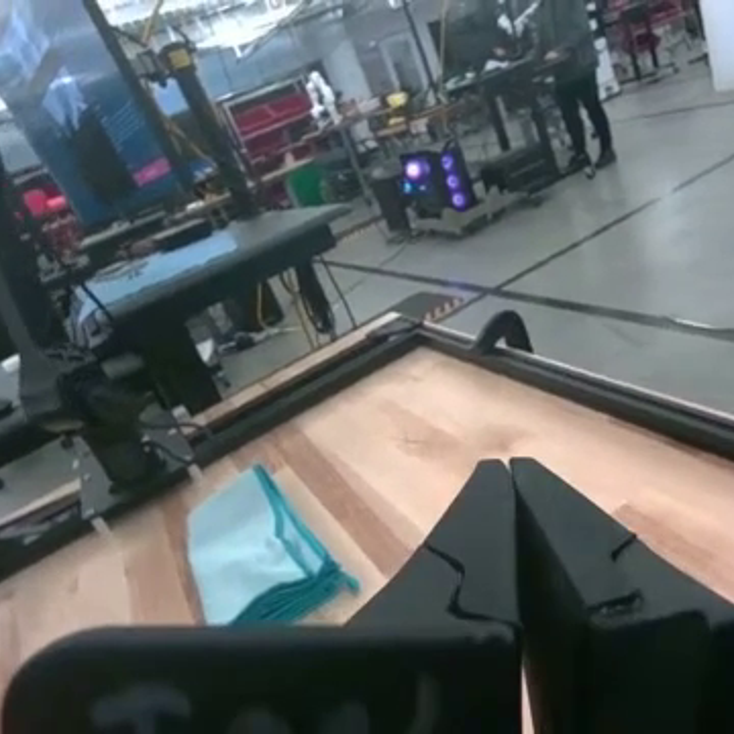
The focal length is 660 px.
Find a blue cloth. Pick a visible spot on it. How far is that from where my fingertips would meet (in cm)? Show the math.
Where the fingertips would meet: at (498, 482), depth ~ 10.9 cm
Blue cloth: at (266, 571), depth ~ 49.2 cm
Ahead = object depth - fingertip depth = 49.2 - 10.9 = 38.3 cm
Right of the fingertips ~ -13.6 cm
Down from the fingertips ~ 13.2 cm
Total distance = sqrt(ahead**2 + right**2 + down**2) = sqrt(38.3**2 + (-13.6)**2 + 13.2**2) = 42.7 cm
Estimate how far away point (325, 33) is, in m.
4.737
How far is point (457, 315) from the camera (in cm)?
356.7
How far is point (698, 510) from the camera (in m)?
0.421
